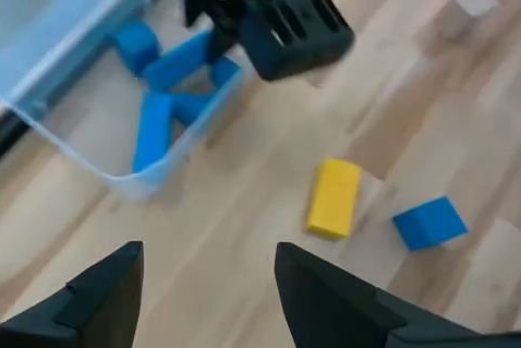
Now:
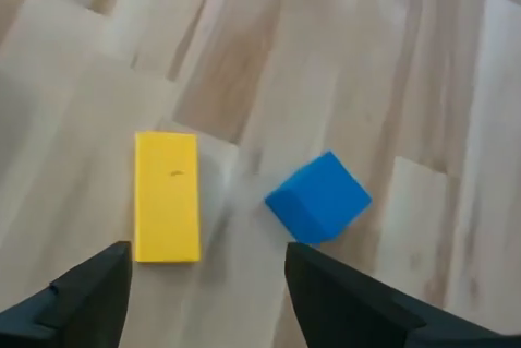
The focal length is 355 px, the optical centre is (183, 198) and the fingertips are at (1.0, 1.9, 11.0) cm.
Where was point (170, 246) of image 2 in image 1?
[332, 223]
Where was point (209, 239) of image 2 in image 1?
[353, 230]
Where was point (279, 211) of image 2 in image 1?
[400, 225]
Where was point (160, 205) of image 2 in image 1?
[331, 200]
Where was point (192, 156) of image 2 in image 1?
[355, 177]
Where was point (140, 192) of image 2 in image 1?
[321, 189]
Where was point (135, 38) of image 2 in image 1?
[333, 104]
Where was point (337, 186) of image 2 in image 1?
[445, 217]
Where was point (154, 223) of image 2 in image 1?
[326, 208]
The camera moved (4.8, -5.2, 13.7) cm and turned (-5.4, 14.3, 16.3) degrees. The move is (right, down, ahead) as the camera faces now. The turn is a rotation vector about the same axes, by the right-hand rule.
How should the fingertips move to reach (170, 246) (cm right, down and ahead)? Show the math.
Match in image 1: (332, 223)
Lens distortion: small
Corrected for the turn = (332, 223) rotated by (5.4, -14.3, -16.3) degrees = (233, 161)
Parallax in y = 161 - 246 = -85 px
Pixels from centre = 161 - 198 = -37 px
Depth = (focal length × move down - pixels from centre × move ahead) / parallax = (355 × (-5.2) - (-37) × 13.7) / (-85) = (-1846 - (-506.9)) / (-85) = -1339.1 / (-85) = 15.8 cm
Right of the camera = (x - centre x) × depth / focal length = (170 - 183) × 15.8 / 355 = -0.6 cm
Down from the camera = (y - centre y) × depth / focal length = (246 - 198) × 15.8 / 355 = 2.1 cm
Offset = (right, down, depth) - fingertips = (-0.6, 2.1, 15.8) - (1.0, 1.9, 11.0) = (-1.6, 0.2, 4.8) cm
Between the fingers? no
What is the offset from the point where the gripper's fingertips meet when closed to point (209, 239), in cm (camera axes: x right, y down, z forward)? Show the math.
Match in image 1: (353, 230)
Lens distortion: small
Corrected for the turn = (353, 230) rotated by (5.4, -14.3, -16.3) degrees = (252, 162)
Parallax in y = 162 - 239 = -77 px
Pixels from centre = 162 - 198 = -36 px
Depth = (focal length × move down - pixels from centre × move ahead) / parallax = (355 × (-5.2) - (-36) × 13.7) / (-77) = (-1846 - (-493.2)) / (-77) = -1352.8 / (-77) = 17.6 cm
Right of the camera = (x - centre x) × depth / focal length = (209 - 183) × 17.6 / 355 = 1.3 cm
Down from the camera = (y - centre y) × depth / focal length = (239 - 198) × 17.6 / 355 = 2.0 cm
Offset = (right, down, depth) - fingertips = (1.3, 2.0, 17.6) - (1.0, 1.9, 11.0) = (0.3, 0.1, 6.6) cm
Between the fingers? no
